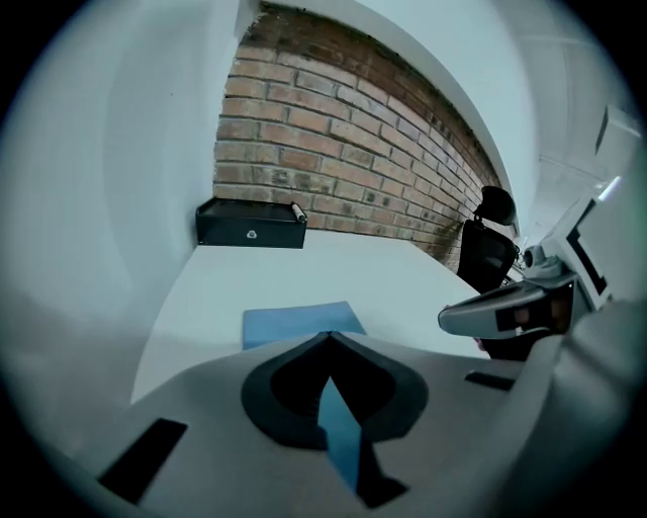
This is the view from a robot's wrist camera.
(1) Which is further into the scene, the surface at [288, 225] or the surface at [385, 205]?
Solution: The surface at [385, 205] is farther.
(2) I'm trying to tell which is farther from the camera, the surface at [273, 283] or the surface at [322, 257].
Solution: I think the surface at [322, 257].
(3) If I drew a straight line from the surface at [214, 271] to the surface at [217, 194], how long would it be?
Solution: Somewhere around 259 mm.
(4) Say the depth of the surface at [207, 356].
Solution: Somewhere near 121 mm.
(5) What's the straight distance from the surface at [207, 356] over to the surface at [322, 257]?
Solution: Looks like 291 mm.
